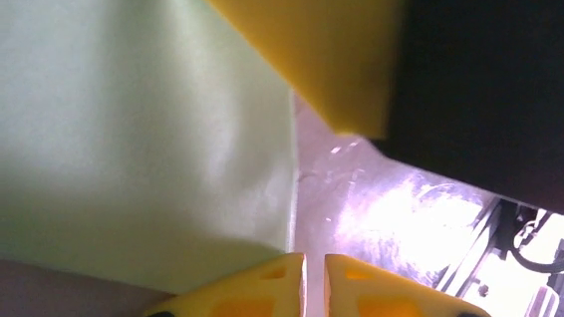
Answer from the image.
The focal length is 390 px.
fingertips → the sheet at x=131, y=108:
5.9 cm
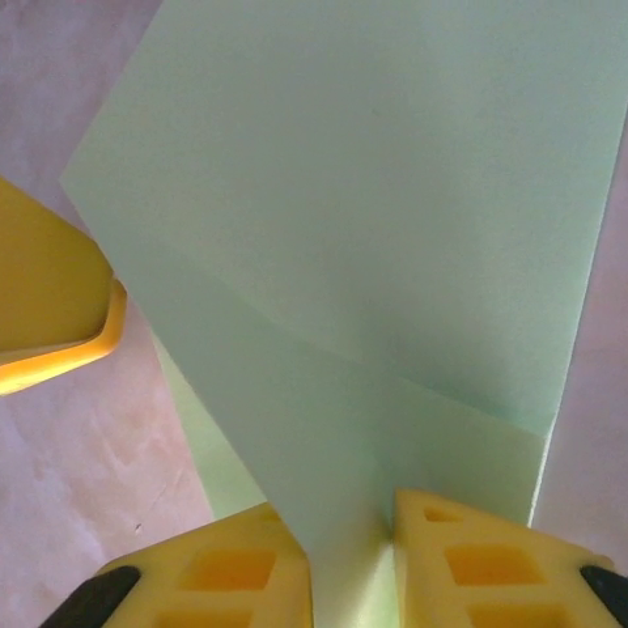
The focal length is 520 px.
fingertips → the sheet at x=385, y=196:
6.1 cm
